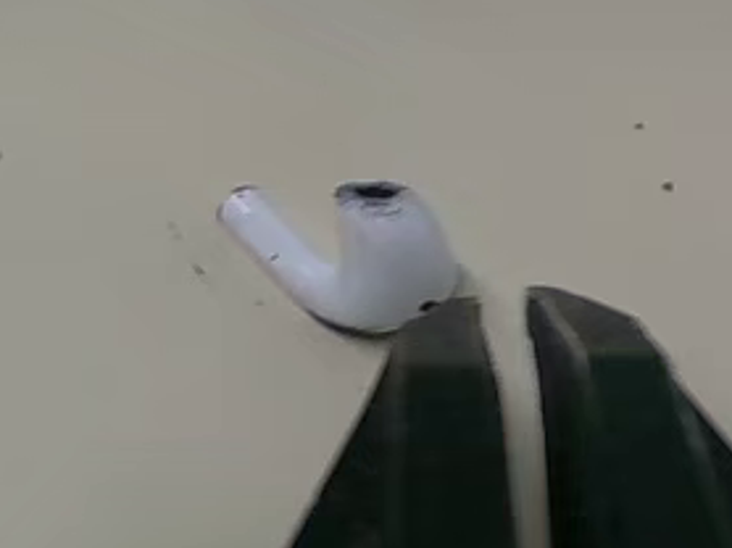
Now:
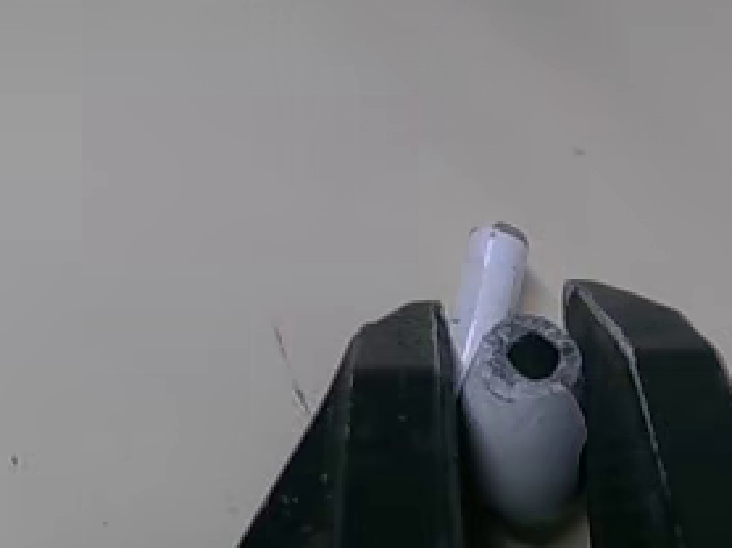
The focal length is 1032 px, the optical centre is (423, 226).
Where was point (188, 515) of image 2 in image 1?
[68, 319]
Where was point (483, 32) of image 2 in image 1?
out of view
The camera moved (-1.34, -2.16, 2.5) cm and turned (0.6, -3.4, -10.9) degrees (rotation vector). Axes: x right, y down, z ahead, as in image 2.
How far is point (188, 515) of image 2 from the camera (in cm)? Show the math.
In image 1: (68, 319)
Lens distortion: small
With the camera's turn undone = (68, 319) rotated by (-0.6, 3.4, 10.9) degrees = (123, 266)
Disparity in y = 266 - 515 = -249 px
Pixels from centre = 266 - 226 = 40 px
Depth = (focal length * move down - pixels from centre * move ahead) / disparity = (1032 * (-2.16) - 40 * 2.5) / (-249) = (-2229.12 - 100) / (-249) = -2329.12 / (-249) = 9.4 cm
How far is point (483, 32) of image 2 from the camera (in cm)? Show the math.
In image 1: out of view, so can't triangulate
Depth by eye: about 12.9 cm
